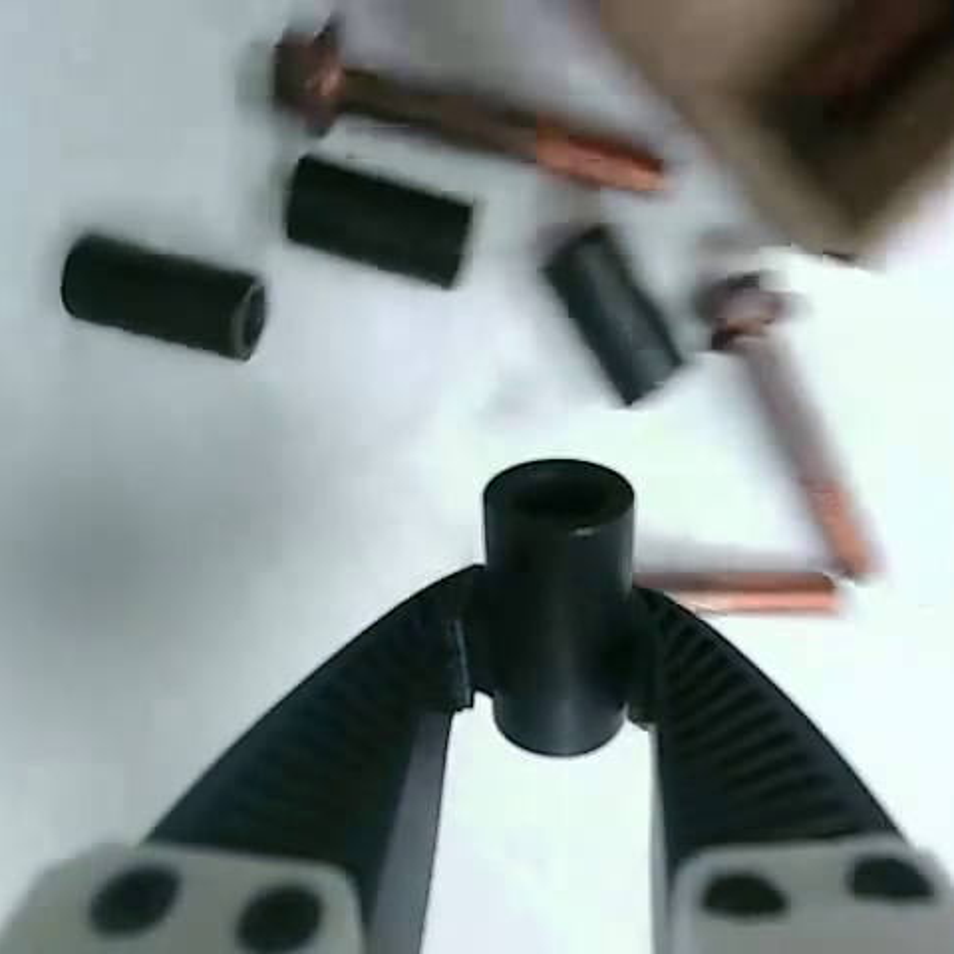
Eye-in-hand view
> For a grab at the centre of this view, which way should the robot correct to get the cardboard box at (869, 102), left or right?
right
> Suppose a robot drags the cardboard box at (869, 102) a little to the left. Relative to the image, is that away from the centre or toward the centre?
toward the centre
